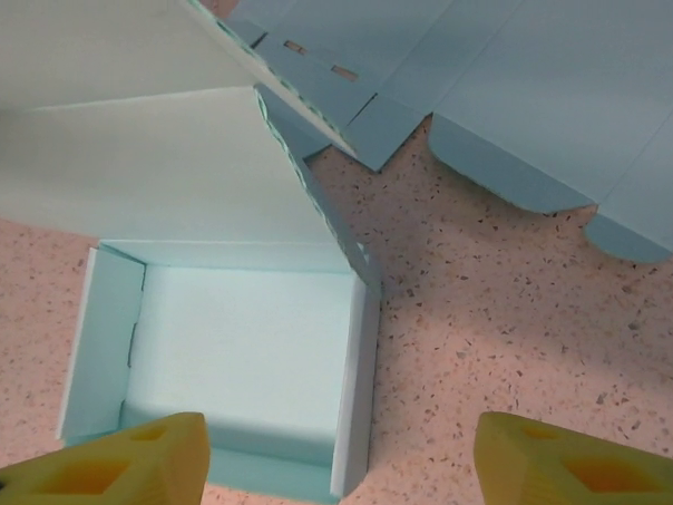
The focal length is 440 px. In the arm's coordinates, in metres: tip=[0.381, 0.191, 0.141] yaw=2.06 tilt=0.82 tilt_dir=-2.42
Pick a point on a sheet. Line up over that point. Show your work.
Sheet: pixel (534, 90)
Going straight down, the gripper lands at: (406, 427)
Gap right in the picture ≈ 0.083 m
Gap up in the picture ≈ 0.175 m
Picture right, in the arm's axes = (cos(yaw), sin(yaw)) = (cos(2.06), sin(2.06)) = (-0.470, 0.883)
Picture up, in the arm's axes = (-sin(yaw), cos(yaw)) = (-0.883, -0.470)
Move = gap right × picture right + gap up × picture up = 0.083 × (-0.470, 0.883) + 0.175 × (-0.883, -0.470) = (-0.194, -0.009) m
Goal = tip + move = (0.381, 0.191) + (-0.194, -0.009) = (0.187, 0.182) m
Distance to move = √((-0.194)² + (-0.009)²) = 0.194 m
Lined up before the move (within 0.02 m)? 0.194 ≥ 0.02, so no
